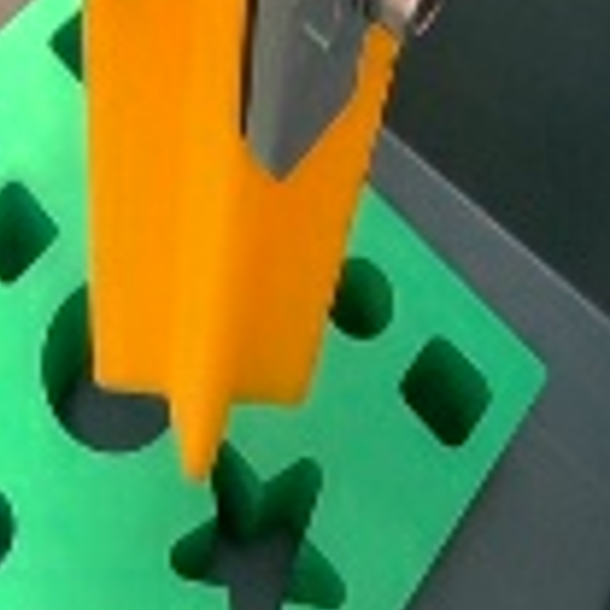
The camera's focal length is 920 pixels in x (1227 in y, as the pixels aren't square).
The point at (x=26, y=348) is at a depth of 314 mm.
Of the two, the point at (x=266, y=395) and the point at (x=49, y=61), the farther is the point at (x=49, y=61).
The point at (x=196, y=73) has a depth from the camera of 157 mm.
